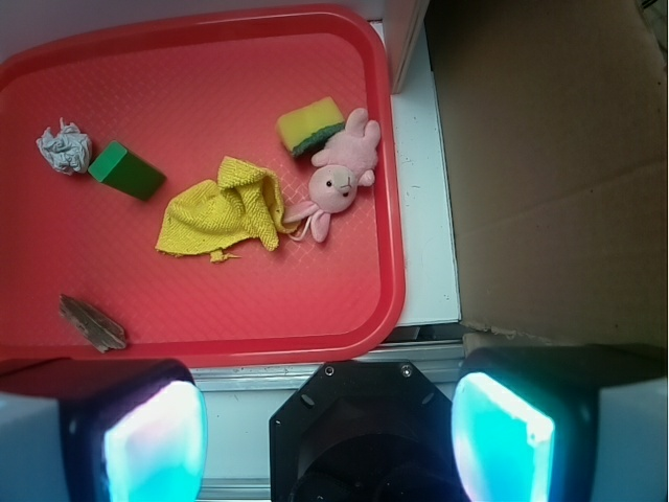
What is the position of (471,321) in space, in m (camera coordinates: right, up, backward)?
(0.124, -0.053, -0.275)

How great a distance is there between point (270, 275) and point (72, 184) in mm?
206

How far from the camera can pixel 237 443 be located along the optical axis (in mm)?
296

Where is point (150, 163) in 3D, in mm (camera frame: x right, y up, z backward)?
(-154, 85, -310)

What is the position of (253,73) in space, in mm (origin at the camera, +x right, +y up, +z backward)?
(-60, 171, -317)

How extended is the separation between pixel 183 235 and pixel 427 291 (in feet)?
0.71

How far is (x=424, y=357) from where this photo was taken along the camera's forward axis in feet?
0.97

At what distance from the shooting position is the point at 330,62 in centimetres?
31.9

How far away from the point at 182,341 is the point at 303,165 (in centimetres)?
18.8

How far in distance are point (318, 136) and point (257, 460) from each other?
282mm

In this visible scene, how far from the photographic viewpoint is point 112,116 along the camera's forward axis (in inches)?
12.36

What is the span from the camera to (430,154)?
0.31m

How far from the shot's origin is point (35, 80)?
0.32 metres

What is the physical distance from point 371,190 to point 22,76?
0.38 m

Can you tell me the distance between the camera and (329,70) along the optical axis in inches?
12.51

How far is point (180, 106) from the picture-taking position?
31.4cm

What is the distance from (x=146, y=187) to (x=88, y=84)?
133mm

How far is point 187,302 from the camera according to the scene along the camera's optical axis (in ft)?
0.98
